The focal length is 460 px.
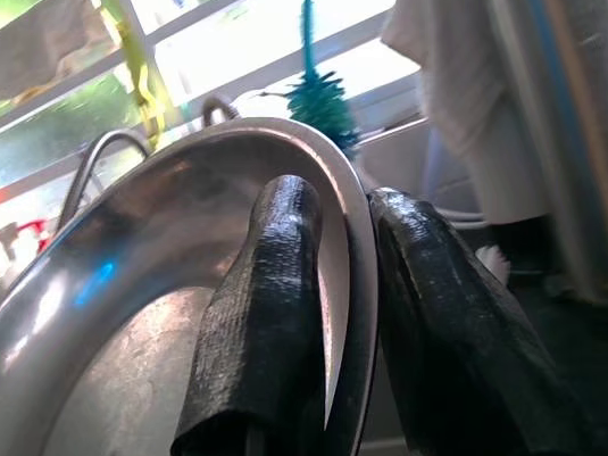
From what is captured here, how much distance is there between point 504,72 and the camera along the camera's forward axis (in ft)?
0.910

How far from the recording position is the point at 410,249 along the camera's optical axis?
0.073m

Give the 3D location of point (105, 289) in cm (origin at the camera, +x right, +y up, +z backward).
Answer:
(-9.4, -2.9, -21.3)

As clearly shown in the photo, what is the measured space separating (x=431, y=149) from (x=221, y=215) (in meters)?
0.328

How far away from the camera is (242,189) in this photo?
182mm

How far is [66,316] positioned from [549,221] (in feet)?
0.907

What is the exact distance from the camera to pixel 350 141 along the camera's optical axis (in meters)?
0.368

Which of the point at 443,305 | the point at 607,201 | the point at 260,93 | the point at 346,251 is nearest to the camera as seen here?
the point at 443,305

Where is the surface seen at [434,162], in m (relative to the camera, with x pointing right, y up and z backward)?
(0.134, 0.068, -0.466)

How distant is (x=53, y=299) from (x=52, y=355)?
25mm

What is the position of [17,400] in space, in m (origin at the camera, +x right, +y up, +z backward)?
(-0.121, -0.073, -0.192)

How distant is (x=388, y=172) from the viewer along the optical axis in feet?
1.612

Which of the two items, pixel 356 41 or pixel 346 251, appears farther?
pixel 356 41

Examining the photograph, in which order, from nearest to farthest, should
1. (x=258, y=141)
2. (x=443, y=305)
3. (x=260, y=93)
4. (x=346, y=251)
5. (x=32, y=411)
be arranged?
(x=443, y=305) < (x=346, y=251) < (x=258, y=141) < (x=32, y=411) < (x=260, y=93)

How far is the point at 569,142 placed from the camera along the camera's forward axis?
0.782ft

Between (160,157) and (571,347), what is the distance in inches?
9.29

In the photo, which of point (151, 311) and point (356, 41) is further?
point (356, 41)

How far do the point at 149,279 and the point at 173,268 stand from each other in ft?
0.047

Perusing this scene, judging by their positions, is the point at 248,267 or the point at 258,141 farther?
the point at 258,141

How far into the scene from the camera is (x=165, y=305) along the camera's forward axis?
0.197 metres

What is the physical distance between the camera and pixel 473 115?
33.8cm

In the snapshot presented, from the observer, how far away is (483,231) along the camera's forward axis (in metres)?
0.409

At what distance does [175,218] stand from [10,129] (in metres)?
0.677
